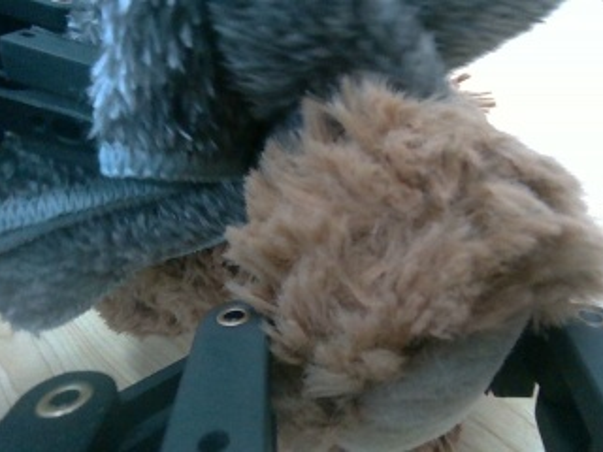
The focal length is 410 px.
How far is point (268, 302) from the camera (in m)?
0.07
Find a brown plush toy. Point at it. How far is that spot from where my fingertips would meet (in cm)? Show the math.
Where the fingertips would meet: at (384, 249), depth: about 11.2 cm
Brown plush toy: at (421, 242), depth: about 6.4 cm
Forward = object depth - fingertip depth = 6.4 - 11.2 = -4.8 cm
Right of the fingertips: about 0.2 cm
Down from the fingertips: about -0.4 cm
Straight-line distance = sqrt(forward^2 + right^2 + down^2) = sqrt((-4.8)^2 + 0.2^2 + (-0.4)^2) = 4.8 cm
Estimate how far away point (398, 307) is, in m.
0.06
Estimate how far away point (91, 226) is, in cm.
10.5
